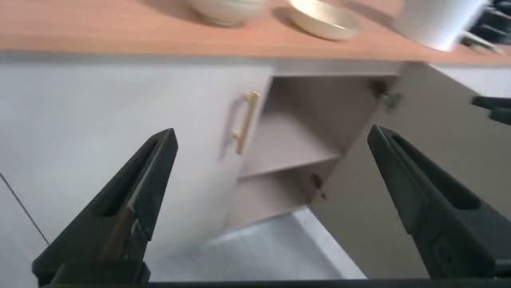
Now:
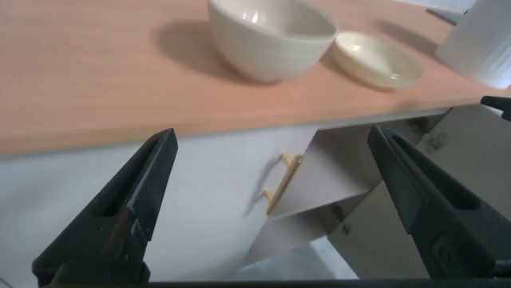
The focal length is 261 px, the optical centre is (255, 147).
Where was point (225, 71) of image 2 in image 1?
[189, 13]
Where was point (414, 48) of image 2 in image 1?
[372, 19]
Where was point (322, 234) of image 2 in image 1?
[302, 202]
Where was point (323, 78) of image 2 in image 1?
[273, 26]
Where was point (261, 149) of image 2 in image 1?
[223, 83]
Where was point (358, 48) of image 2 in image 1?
[314, 12]
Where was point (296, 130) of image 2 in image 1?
[254, 67]
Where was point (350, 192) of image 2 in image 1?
[322, 155]
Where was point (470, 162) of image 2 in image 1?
[420, 117]
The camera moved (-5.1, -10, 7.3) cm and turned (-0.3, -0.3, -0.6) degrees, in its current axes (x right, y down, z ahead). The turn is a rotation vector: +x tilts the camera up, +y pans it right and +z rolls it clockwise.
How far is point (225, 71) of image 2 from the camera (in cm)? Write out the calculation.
In image 1: (189, 13)
Lens distortion: small
With the camera's turn undone = (189, 13) rotated by (0.3, 0.3, 0.6) degrees = (192, 11)
Disparity in y = 11 − 71 = -60 px
Pixels from centre = 11 − 147 = -136 px
Depth = (focal length × move down − pixels from centre × move ahead) / disparity = (261 × (-10) − (-136) × 7.3) / (-60) = (-2610 − (-992.8)) / (-60) = -1617.2 / (-60) = 27.0 cm
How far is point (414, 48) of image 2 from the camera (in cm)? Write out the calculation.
In image 1: (372, 19)
Lens distortion: small
With the camera's turn undone = (372, 19) rotated by (0.3, 0.3, 0.6) degrees = (375, 18)
Disparity in x = 375 − 414 = -39 px
Pixels from centre = 375 − 255 = 120 px
Depth = (focal length × move right − pixels from centre × move ahead) / disparity = (261 × (-5.1) − 120 × 7.3) / (-39) = (-1331.1 − 876) / (-39) = -2207.1 / (-39) = 56.6 cm
